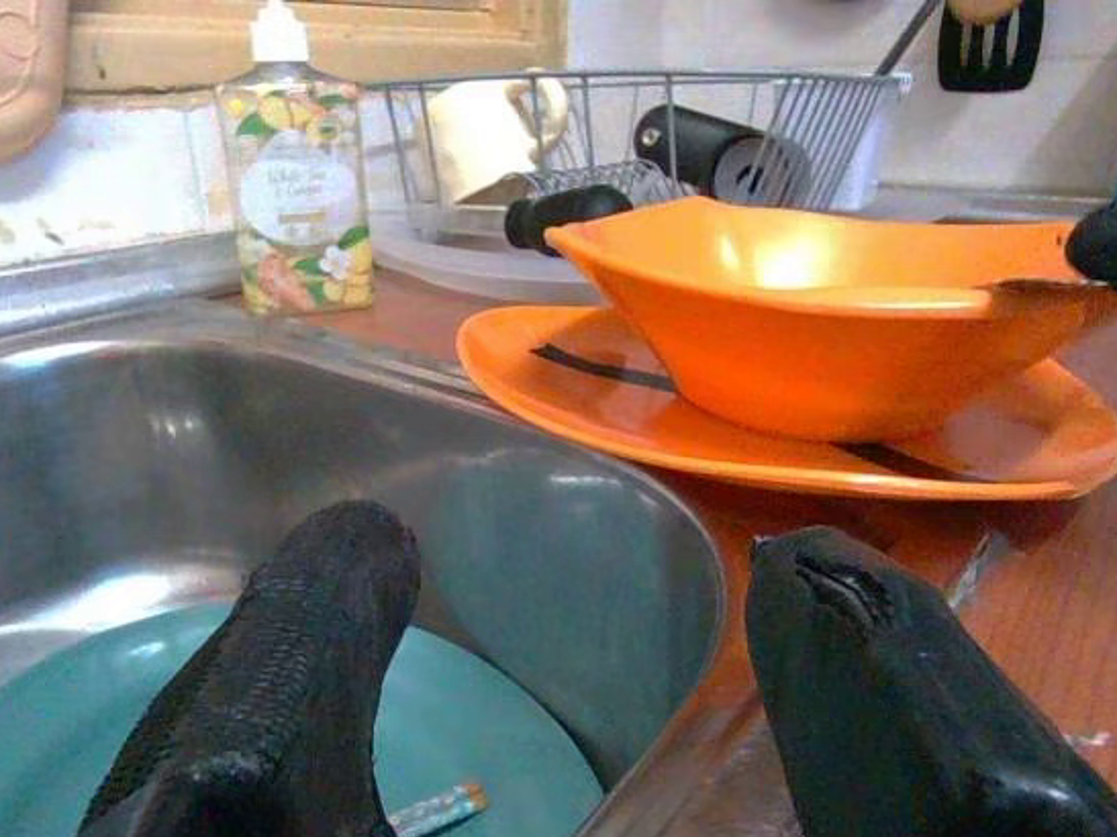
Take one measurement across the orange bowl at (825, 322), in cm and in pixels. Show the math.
Physical size ≈ 12.4 cm
Edges: (616, 309), (1066, 339)
Size in pixels = √((1066 - 616)² + (339 - 309)²) = 451 px
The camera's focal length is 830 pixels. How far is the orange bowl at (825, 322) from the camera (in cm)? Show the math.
Distance = focal length · physical size / size in pixels = 830 · 12.4 / 451 = 22.8 cm
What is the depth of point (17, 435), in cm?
39.7
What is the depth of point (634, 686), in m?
0.299
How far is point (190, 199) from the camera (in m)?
0.528
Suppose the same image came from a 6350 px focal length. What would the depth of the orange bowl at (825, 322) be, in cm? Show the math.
Distance = focal length · physical size / size in pixels = 6350 · 12.4 / 451 = 174.6 cm
